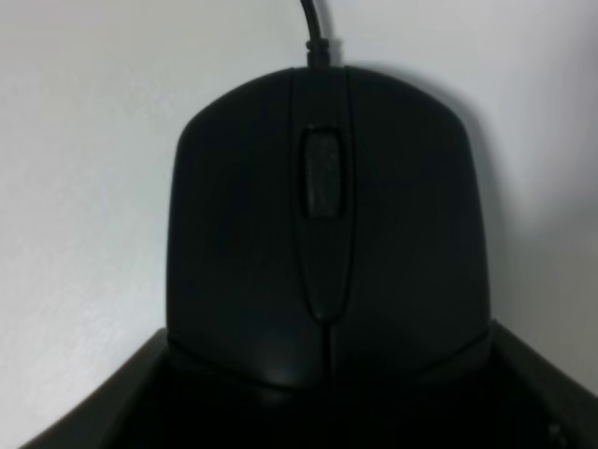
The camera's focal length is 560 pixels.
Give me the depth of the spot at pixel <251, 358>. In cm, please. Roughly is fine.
roughly 10 cm
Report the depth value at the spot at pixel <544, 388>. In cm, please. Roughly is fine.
roughly 10 cm
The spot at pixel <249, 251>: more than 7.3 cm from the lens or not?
yes
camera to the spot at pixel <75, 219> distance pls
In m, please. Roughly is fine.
roughly 0.14 m
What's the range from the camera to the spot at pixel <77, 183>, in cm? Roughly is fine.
roughly 14 cm
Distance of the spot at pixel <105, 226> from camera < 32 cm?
yes
